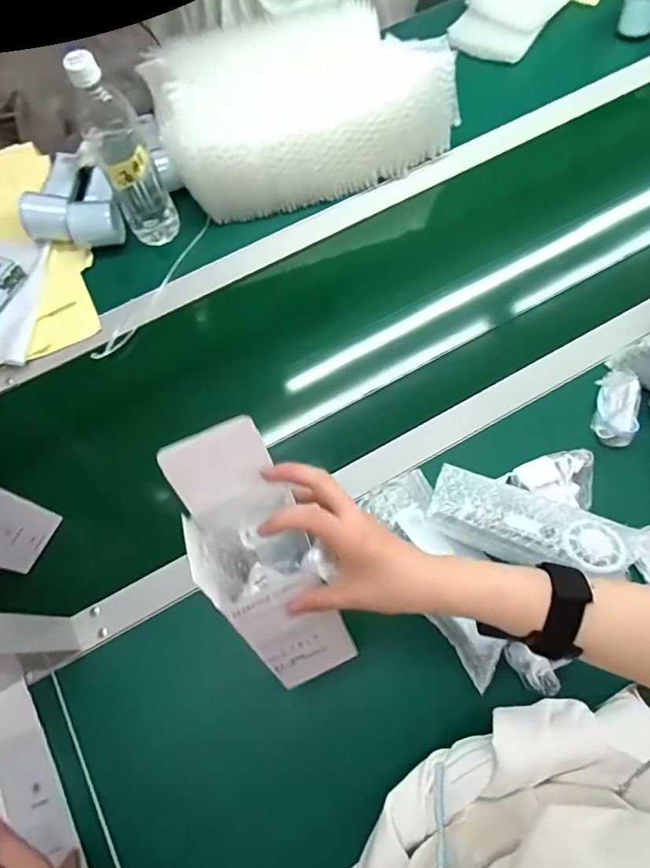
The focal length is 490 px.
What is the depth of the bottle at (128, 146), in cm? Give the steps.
Opposite edges: (75, 49), (157, 246)
Real span ≈ 26.1 cm
Apparent span = √((157 − 75)² + (246 − 49)²) = 213 px
Depth = focal length × real span / apparent span = 490 × 26.1 / 213 = 60.0 cm
